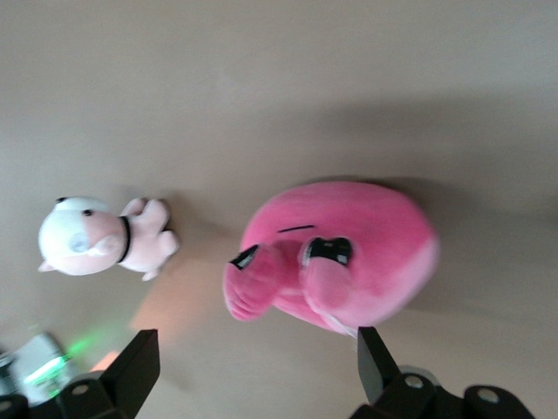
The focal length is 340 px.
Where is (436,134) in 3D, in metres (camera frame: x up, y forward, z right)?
(0.073, 0.321, 0.148)

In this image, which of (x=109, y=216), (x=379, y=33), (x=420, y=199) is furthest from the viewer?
(x=109, y=216)

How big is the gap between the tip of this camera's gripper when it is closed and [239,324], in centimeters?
42.0

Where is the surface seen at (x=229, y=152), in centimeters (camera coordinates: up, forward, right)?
(7.9, 45.7, -7.0)

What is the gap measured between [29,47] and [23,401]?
0.753m

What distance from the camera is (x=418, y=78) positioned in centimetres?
31.4

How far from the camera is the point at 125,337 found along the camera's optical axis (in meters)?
0.790

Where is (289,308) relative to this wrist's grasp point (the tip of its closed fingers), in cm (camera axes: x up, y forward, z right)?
(-2.7, 13.6, 1.8)

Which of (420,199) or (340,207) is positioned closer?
(340,207)

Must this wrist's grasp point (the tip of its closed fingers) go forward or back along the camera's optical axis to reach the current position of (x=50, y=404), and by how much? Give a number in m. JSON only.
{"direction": "back", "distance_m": 0.061}

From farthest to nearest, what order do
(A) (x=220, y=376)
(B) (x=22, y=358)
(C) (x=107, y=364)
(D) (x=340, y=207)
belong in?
(B) (x=22, y=358)
(C) (x=107, y=364)
(A) (x=220, y=376)
(D) (x=340, y=207)

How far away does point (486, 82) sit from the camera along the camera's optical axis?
0.288m

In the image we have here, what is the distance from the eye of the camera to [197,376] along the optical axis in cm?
67.9

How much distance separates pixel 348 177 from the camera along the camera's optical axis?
380 millimetres

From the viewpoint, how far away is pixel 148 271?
0.576 metres

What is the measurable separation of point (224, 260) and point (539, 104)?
42.6cm

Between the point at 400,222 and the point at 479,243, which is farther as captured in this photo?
the point at 479,243

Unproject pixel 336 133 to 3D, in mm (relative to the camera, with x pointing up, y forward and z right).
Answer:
(85, 372, 60)

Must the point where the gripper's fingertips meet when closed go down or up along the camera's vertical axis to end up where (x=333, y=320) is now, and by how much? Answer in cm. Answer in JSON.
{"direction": "down", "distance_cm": 2.8}

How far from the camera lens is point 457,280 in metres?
0.353

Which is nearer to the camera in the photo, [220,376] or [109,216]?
[109,216]

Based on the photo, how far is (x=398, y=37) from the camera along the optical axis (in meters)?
0.311

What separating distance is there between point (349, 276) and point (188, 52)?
36.6 cm

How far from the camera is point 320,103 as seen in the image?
1.215 ft

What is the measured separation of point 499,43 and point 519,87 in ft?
0.132

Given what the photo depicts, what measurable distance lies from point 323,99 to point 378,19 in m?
0.092

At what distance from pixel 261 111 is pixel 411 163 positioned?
0.186 m
